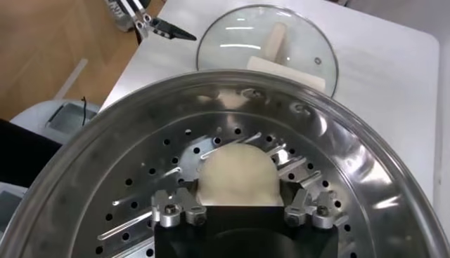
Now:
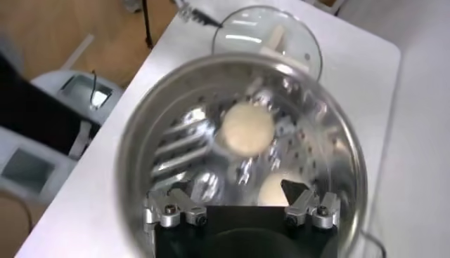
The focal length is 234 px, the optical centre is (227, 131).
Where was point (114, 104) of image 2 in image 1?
hidden
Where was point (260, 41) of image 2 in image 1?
[259, 47]
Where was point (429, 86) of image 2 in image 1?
out of view
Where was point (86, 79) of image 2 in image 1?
[77, 107]
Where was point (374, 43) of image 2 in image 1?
[401, 34]
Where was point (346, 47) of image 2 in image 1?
[366, 43]
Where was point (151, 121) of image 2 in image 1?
[82, 192]
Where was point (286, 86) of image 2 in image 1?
[293, 113]
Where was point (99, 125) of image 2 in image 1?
hidden
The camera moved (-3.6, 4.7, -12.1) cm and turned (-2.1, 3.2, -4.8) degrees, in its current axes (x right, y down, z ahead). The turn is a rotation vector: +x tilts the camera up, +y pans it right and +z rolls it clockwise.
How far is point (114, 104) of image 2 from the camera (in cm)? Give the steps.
In image 1: hidden, so can't triangulate
Depth ≈ 101.2 cm
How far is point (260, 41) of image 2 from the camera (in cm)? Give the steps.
In image 1: (259, 47)
Lens distortion: small
Without the rotation = (259, 47) rotated by (2.1, -3.2, 4.8) degrees = (253, 40)
Disparity in x = 253 - 260 = -7 px, too small to triangulate
Depth ≈ 59.3 cm
